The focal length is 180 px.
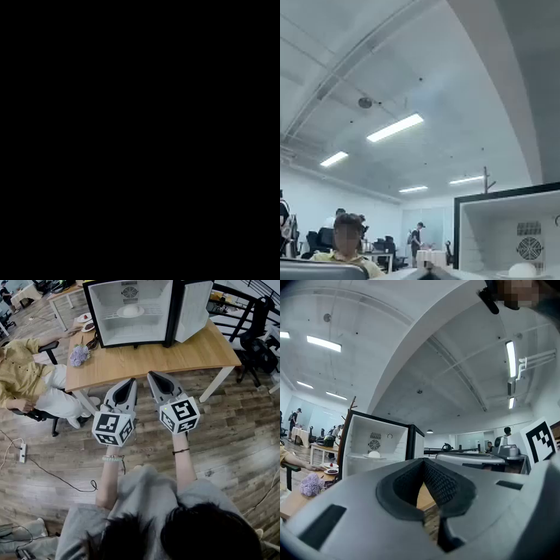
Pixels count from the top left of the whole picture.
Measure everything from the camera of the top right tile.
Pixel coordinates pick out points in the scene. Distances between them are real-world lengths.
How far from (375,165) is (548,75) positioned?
475.0 cm

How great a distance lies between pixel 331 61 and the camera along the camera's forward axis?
2491 millimetres

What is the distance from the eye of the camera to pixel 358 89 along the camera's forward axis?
10.073 feet

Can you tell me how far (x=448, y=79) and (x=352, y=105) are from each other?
187.7cm

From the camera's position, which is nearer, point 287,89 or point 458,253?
point 458,253

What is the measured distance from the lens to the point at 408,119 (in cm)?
268.3

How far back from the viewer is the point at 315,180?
4.89 metres

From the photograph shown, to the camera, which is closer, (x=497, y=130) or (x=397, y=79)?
(x=397, y=79)

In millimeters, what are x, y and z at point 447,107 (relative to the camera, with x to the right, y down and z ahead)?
(507, -612, 3414)

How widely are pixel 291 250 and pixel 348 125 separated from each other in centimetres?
274.9

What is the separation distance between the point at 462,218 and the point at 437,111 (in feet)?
10.16

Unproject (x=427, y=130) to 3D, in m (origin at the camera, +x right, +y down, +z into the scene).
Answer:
(0.155, -0.212, 3.993)

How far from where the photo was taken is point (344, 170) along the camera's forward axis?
5.52 m

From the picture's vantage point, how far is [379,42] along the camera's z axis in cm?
233.3

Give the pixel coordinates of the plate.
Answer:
(540, 277)

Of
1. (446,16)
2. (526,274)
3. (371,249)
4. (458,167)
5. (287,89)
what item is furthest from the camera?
(458,167)

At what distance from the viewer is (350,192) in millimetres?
5388

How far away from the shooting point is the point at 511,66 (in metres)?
1.11
